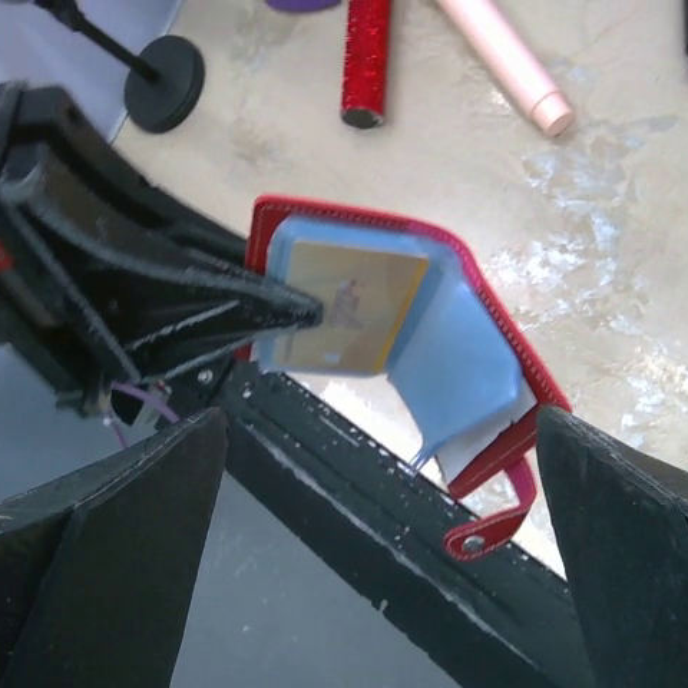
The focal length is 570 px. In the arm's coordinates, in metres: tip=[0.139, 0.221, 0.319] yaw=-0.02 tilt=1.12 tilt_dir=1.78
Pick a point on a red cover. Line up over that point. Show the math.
Red cover: pixel (503, 455)
Where the gripper would land: (472, 435)
Offset right in the image ≈ 0.011 m
Offset up in the image ≈ -0.009 m
Image right, in the arm's axes = (cos(yaw), sin(yaw)) = (cos(-0.02), sin(-0.02)) = (1.000, -0.020)
Image up, in the arm's axes = (-sin(yaw), cos(yaw)) = (0.020, 1.000)
Move = offset right · image right + offset up · image up = 0.011 · (1.000, -0.020) + (-0.009) · (0.020, 1.000) = (0.011, -0.009) m
Target = tip + move = (0.139, 0.221) + (0.011, -0.009) = (0.150, 0.212) m
Distance to move = √(0.011² + (-0.009)²) = 0.014 m
Lined up before moving (within 0.02 m)? 0.014 < 0.02, so yes
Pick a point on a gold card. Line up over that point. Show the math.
Gold card: pixel (366, 287)
Where the gripper would land: (472, 435)
Offset right in the image ≈ -0.035 m
Offset up in the image ≈ 0.058 m
Image right, in the arm's axes = (cos(yaw), sin(yaw)) = (cos(-0.02), sin(-0.02)) = (1.000, -0.020)
Image up, in the arm's axes = (-sin(yaw), cos(yaw)) = (0.020, 1.000)
Move = offset right · image right + offset up · image up = -0.035 · (1.000, -0.020) + 0.058 · (0.020, 1.000) = (-0.034, 0.059) m
Target = tip + move = (0.139, 0.221) + (-0.034, 0.059) = (0.105, 0.280) m
Distance to move = √((-0.034)² + 0.059²) = 0.068 m
Lined up before moving (within 0.02 m)? 0.068 ≥ 0.02, so no
